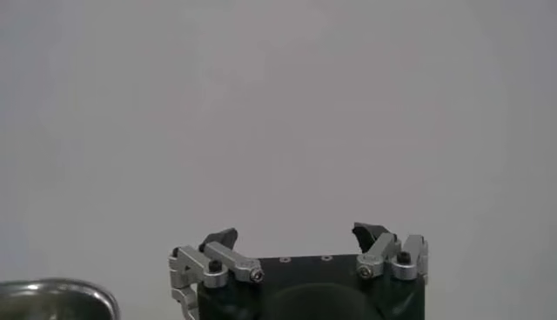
The spot at pixel <212, 206> — depth? -> approximately 47.4 cm
From where this photo was taken, how far away is the spot at pixel <453, 43>? -> approximately 37.1 cm
Tell me the distance from the camera to the spot at pixel <459, 265>. -> approximately 40.4 cm
Find the distance between the spot at pixel <311, 76> and the camera. -> approximately 41.4 cm
Camera-to-spot at pixel <260, 240> range? -> approximately 46.2 cm
